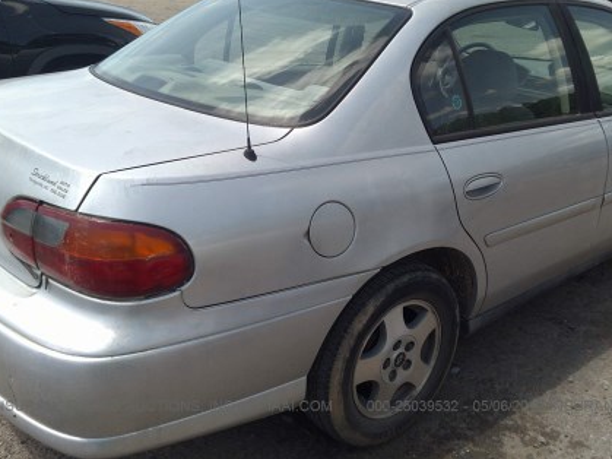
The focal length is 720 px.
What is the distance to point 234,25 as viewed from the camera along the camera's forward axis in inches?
118

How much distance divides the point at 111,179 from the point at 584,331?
2470 mm

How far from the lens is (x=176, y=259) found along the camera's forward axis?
191 centimetres

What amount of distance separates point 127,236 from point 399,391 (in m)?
1.23

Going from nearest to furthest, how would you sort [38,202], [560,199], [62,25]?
1. [38,202]
2. [560,199]
3. [62,25]

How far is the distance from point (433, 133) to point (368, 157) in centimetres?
33

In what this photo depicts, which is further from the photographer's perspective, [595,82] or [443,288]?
[595,82]

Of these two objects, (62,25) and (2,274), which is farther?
(62,25)

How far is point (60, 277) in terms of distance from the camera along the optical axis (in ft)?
6.45

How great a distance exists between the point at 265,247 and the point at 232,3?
1.63m

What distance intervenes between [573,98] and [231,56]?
4.85 ft

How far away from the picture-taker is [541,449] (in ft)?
8.48

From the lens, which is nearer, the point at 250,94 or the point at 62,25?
the point at 250,94

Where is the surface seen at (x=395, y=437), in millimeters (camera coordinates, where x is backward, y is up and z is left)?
(-2608, -759, -326)

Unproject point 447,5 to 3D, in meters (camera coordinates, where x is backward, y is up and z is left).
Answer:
(-2.69, 0.85, -0.54)

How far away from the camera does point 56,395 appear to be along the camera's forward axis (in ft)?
6.29

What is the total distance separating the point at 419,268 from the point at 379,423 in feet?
1.87

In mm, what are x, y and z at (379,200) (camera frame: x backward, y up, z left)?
(-2241, 89, -229)

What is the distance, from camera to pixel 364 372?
2423mm

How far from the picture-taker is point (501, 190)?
2.64 m

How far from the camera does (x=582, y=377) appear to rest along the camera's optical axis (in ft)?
9.94

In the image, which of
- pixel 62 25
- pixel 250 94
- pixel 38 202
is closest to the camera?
pixel 38 202

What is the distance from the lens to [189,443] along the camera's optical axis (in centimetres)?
262
